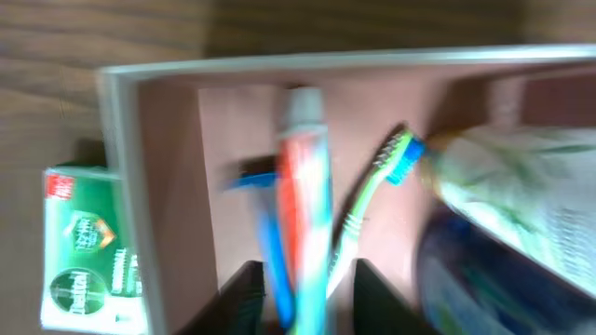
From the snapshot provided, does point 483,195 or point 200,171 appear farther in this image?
point 200,171

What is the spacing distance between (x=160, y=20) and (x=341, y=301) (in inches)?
7.72

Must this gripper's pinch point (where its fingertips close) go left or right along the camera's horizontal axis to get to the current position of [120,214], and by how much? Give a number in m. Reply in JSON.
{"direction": "left", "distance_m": 0.086}

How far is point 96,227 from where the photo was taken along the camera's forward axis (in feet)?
0.47

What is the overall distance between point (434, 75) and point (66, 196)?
0.655 feet

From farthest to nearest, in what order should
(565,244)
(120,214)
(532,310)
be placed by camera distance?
(120,214) > (532,310) > (565,244)

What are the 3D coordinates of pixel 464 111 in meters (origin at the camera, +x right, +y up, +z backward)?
(0.096, 0.033, -0.176)

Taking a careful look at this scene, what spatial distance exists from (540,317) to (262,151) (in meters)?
0.14

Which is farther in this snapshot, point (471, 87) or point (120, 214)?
point (471, 87)

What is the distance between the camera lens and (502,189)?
11.6cm

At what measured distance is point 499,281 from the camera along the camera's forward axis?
0.444 feet

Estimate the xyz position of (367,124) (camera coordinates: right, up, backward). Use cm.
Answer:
(3.8, 2.5, -17.4)

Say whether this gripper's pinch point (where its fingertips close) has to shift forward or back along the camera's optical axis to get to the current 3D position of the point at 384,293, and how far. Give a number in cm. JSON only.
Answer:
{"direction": "back", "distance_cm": 2.6}

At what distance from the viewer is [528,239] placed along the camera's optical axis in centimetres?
10.5

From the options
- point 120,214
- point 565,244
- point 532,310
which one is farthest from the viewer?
point 120,214

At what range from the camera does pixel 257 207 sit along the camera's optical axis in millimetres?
179

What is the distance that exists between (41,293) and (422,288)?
233 millimetres

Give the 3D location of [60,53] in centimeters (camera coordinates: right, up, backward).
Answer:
(-12.4, 5.9, -15.4)

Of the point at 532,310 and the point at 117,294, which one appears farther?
the point at 117,294

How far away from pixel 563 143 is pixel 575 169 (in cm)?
1.3

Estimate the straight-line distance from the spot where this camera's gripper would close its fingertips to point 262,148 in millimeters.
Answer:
91

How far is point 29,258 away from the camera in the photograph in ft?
0.58

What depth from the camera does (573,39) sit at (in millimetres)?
175

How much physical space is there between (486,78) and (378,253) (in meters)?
0.12

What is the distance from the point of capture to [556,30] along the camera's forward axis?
0.567 feet

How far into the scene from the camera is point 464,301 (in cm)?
14.3

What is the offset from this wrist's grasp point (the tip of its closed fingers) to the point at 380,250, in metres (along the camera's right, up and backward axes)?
(0.052, -0.019, -0.097)
